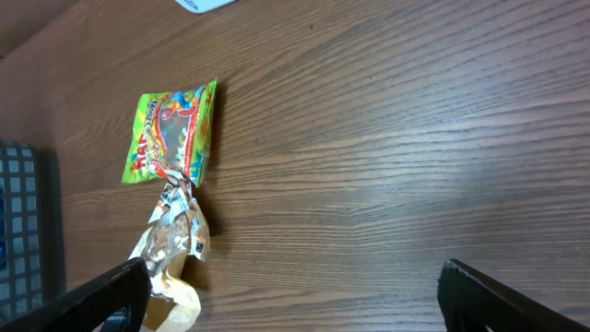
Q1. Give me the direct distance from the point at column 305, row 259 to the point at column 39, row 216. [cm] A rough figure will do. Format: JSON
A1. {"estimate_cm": 57}

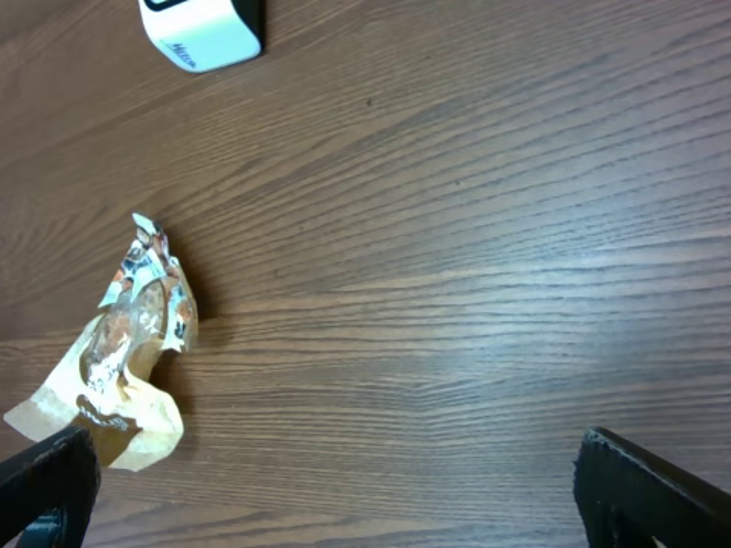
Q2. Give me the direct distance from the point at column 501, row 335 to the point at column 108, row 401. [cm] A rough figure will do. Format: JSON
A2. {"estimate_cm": 31}

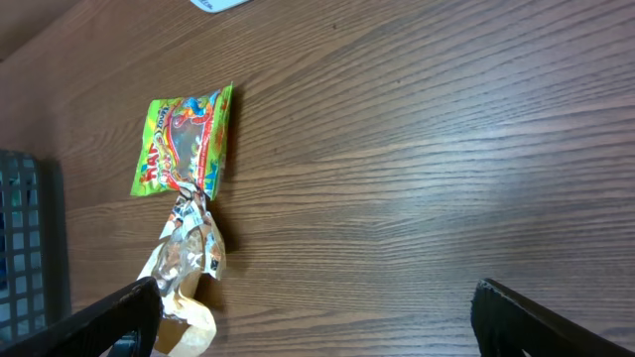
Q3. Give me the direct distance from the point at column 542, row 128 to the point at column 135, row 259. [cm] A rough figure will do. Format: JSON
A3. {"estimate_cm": 56}

